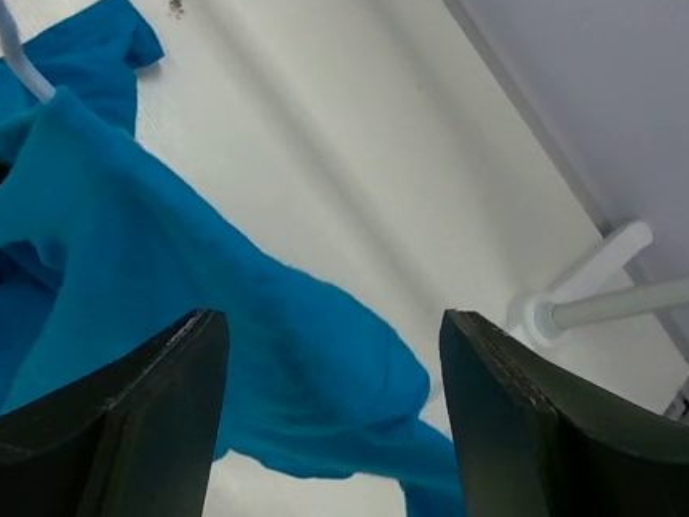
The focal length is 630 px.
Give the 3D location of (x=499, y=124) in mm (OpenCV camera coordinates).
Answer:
(164, -142, 663)

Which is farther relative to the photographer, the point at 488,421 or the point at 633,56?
the point at 633,56

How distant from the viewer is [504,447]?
0.310ft

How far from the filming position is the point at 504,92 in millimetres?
679

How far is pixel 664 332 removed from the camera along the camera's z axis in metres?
0.718

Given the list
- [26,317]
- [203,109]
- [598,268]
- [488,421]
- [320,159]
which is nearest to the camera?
[488,421]

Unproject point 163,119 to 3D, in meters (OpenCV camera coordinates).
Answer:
(-0.149, -0.114, 0.510)

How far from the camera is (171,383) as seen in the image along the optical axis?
0.337 ft

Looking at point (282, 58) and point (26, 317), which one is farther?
point (282, 58)

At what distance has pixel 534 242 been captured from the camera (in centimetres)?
65.6

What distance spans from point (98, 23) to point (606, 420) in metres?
0.516

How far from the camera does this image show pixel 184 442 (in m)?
0.111

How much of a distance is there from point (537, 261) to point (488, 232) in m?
0.066

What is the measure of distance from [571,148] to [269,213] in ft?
1.207

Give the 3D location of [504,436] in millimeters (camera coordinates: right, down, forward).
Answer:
(24, 26, 94)

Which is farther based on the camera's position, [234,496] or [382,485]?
[382,485]

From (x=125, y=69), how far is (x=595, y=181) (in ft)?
1.678

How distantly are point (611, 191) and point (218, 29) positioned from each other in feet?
1.487

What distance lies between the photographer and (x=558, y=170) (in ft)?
2.272

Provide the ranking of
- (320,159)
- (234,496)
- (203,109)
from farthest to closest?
(320,159) → (203,109) → (234,496)

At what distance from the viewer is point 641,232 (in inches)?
27.09

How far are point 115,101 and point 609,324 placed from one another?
0.539 meters

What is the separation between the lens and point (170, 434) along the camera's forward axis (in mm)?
103
